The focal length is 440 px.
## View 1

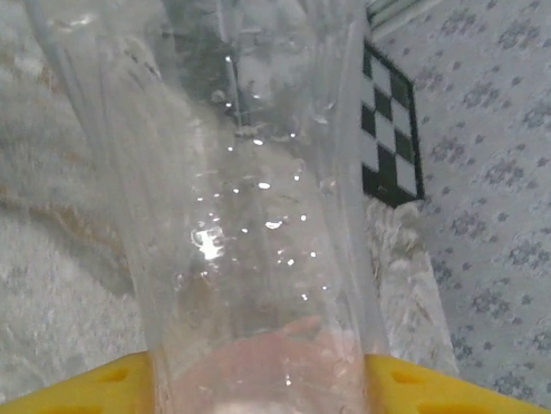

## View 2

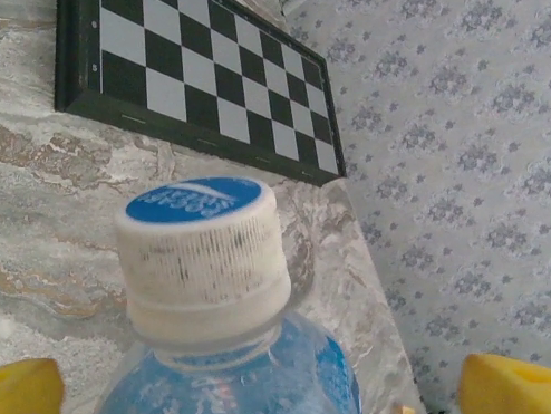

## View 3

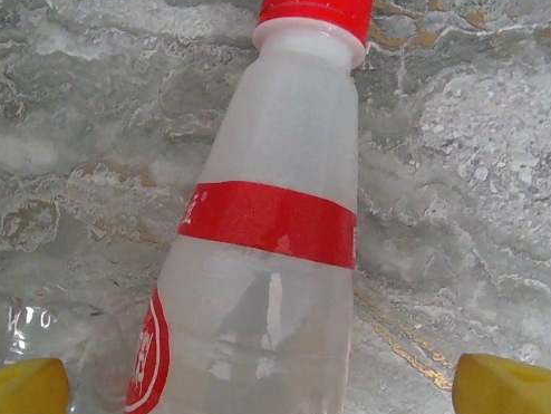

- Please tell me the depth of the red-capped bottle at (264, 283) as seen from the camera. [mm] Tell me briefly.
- Around 93 mm.
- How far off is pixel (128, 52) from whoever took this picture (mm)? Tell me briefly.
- Estimated at 142 mm.
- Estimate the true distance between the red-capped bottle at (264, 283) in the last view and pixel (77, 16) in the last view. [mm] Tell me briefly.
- ~113 mm
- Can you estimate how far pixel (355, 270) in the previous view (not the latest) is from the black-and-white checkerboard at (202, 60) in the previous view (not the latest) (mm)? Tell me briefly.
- 340 mm or so.
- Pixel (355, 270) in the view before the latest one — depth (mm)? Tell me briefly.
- Looks like 601 mm.
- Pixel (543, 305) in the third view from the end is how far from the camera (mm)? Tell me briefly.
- The camera is 589 mm from pixel (543, 305) in the third view from the end.
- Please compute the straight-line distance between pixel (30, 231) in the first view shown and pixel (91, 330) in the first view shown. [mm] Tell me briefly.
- Approximately 70 mm.
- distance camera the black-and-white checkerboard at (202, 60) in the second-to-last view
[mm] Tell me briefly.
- 421 mm or so.
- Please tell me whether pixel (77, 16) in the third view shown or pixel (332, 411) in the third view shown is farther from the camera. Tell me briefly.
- It would be pixel (77, 16) in the third view shown.
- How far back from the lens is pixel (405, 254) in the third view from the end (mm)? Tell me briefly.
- It's roughly 557 mm from the lens.
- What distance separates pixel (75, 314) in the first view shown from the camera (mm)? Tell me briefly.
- Pixel (75, 314) in the first view shown sits about 253 mm away.
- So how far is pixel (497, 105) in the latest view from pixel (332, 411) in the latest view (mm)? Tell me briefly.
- Somewhere around 101 mm.
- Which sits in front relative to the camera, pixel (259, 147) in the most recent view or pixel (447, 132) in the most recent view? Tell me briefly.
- Pixel (259, 147) in the most recent view is in front.
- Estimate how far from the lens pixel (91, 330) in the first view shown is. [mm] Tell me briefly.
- Its depth is about 258 mm.
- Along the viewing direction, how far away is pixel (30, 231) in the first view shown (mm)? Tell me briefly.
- About 247 mm from the camera.
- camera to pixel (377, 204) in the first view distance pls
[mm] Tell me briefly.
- Pixel (377, 204) in the first view sits about 539 mm away.
